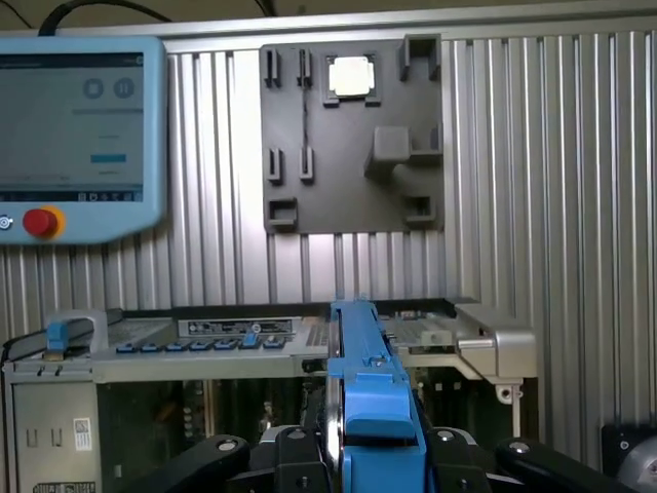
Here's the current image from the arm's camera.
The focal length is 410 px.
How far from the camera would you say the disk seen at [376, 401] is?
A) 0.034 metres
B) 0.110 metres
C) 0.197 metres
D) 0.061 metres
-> B)
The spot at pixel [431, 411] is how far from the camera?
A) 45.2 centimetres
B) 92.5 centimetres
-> A)
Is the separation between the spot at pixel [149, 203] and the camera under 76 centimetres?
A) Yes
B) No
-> A)
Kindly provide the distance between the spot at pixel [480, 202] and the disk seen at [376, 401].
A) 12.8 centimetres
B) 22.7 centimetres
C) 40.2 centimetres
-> C)
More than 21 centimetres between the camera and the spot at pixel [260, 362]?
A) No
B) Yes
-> B)
